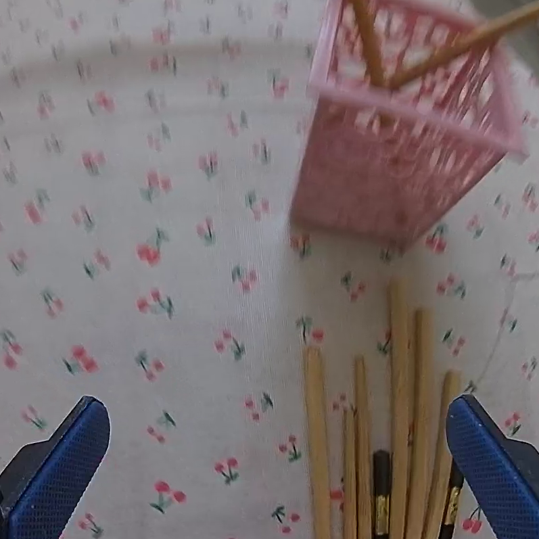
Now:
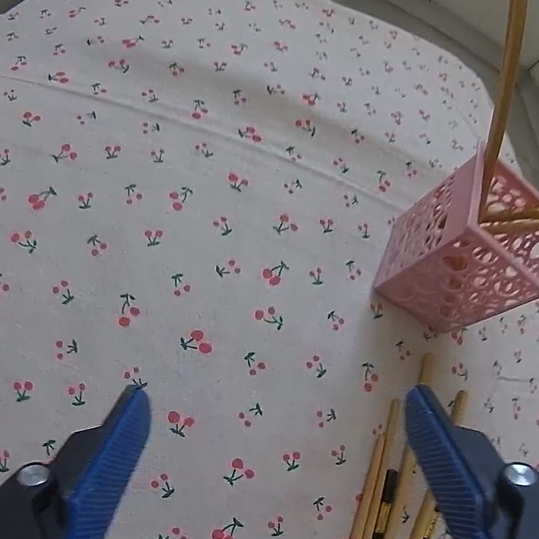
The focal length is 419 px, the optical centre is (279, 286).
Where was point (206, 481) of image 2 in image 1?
[133, 513]
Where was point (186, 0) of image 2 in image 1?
[24, 2]
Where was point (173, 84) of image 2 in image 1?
[17, 94]
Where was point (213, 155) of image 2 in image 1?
[64, 145]
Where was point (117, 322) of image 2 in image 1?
[5, 366]
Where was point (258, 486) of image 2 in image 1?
[194, 508]
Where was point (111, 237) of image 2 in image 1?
out of view
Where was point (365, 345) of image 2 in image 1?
[295, 297]
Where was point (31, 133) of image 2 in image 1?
out of view
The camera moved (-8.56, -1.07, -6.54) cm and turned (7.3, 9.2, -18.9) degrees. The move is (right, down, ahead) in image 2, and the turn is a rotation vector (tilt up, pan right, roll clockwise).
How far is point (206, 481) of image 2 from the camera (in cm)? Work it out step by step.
Match in image 1: (133, 513)
Lens distortion: too large to triangulate
Depth: about 20.1 cm
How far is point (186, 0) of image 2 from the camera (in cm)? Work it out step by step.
Match in image 1: (24, 2)
Lens distortion: too large to triangulate
Depth: about 31.2 cm
